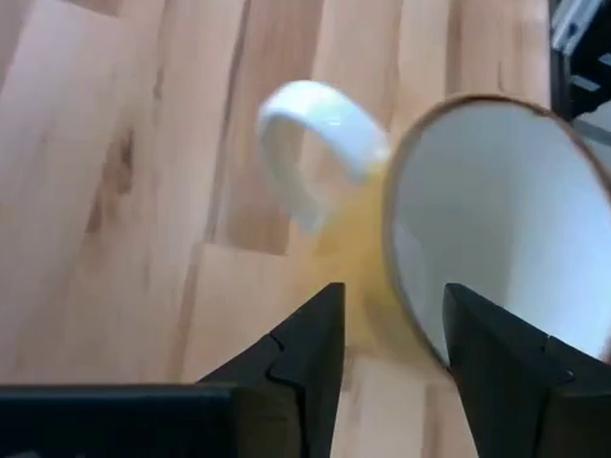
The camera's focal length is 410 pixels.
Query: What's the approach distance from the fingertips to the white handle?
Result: 1.1 inches
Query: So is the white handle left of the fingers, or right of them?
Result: Left
